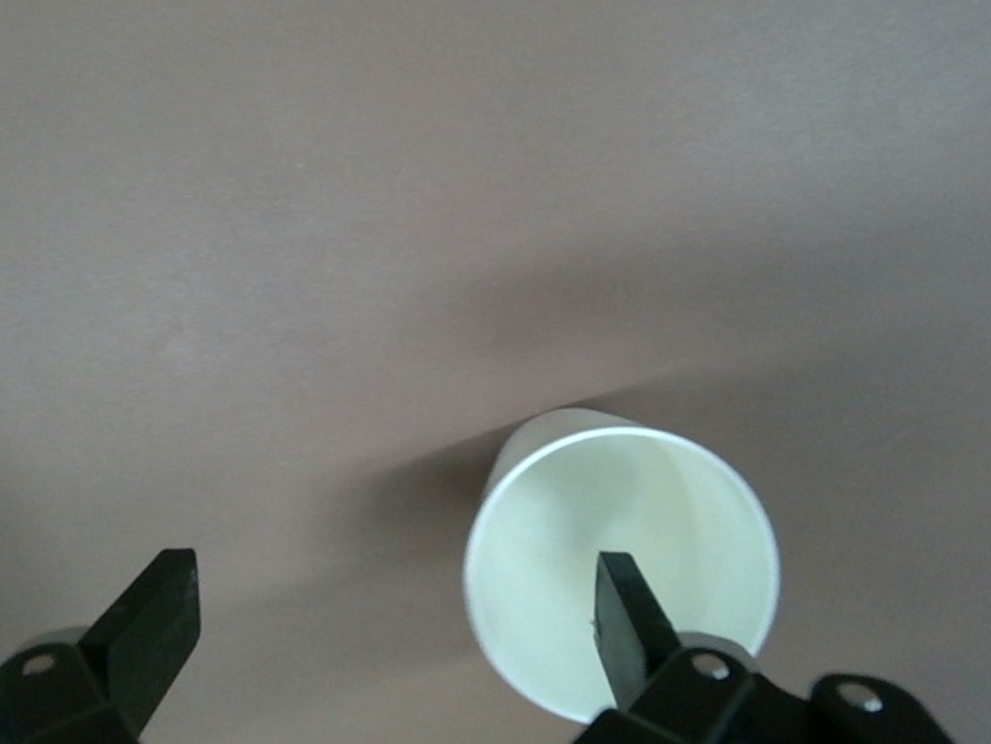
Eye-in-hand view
> If I want the fingers aimed exactly at the white cup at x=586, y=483, how do I shift them without going forward?
0.064 m to the right, 0.000 m up
> How much more forward travel do the fingers need to be level with the white cup?
Approx. 0.083 m
